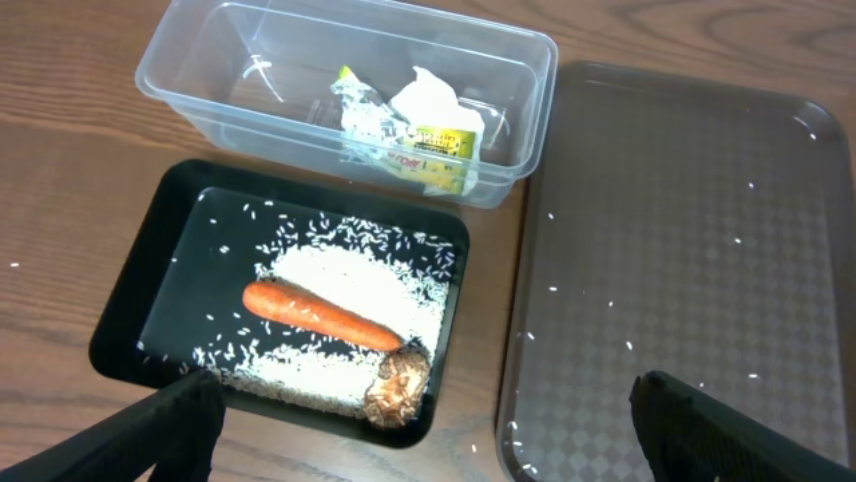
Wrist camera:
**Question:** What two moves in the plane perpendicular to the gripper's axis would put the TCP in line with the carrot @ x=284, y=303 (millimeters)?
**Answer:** Left by 119 millimeters, then down by 128 millimeters.

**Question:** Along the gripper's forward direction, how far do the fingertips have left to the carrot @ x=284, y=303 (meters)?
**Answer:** 0.223 meters.

